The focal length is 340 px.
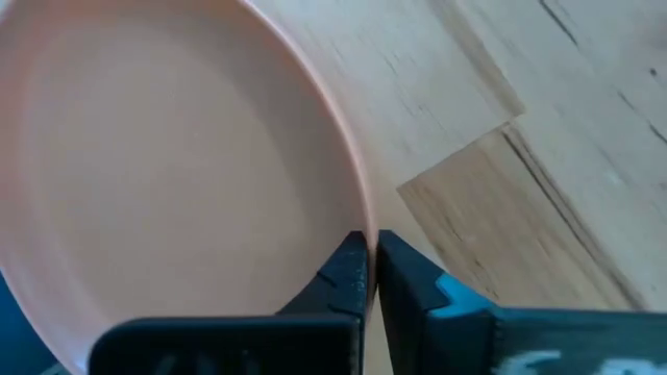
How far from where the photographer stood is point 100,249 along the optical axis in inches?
6.37

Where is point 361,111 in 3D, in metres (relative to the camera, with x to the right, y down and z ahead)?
(0.007, -0.025, 0.109)

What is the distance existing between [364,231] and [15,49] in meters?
0.17

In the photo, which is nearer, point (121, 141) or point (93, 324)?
point (121, 141)

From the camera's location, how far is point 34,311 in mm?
167

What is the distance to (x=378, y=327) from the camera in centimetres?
12.6

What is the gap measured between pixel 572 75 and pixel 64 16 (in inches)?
7.11

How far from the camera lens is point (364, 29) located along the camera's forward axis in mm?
103

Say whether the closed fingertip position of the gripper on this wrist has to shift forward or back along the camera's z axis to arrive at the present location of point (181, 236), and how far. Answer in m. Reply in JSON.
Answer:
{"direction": "forward", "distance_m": 0.036}

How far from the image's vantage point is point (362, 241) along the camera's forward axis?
0.316 feet

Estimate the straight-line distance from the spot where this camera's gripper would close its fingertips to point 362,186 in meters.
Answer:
0.02

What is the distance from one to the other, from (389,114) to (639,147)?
0.218 feet

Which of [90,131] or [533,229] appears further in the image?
[90,131]

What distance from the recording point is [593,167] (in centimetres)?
9.1

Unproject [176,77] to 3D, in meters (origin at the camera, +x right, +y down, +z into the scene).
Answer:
(-0.062, -0.042, 0.127)

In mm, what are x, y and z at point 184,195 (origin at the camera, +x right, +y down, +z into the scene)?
(-64, 3, 139)

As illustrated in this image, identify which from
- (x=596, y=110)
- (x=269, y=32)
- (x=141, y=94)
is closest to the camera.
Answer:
(x=596, y=110)

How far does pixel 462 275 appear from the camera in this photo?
11.0 cm

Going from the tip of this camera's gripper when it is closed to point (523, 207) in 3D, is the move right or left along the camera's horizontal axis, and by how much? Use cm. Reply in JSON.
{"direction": "right", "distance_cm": 4.4}

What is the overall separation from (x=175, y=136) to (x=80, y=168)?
59 millimetres

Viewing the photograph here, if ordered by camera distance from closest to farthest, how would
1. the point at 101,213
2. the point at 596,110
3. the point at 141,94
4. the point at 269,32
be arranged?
the point at 596,110 < the point at 269,32 < the point at 141,94 < the point at 101,213

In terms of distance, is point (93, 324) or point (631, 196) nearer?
point (631, 196)

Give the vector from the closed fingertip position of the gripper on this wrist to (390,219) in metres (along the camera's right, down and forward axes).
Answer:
(0.006, -0.008, 0.005)

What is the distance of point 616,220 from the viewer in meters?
0.09

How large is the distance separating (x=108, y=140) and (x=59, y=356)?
4.45 inches

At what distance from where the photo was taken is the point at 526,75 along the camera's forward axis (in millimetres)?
92

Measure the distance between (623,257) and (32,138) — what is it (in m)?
0.24
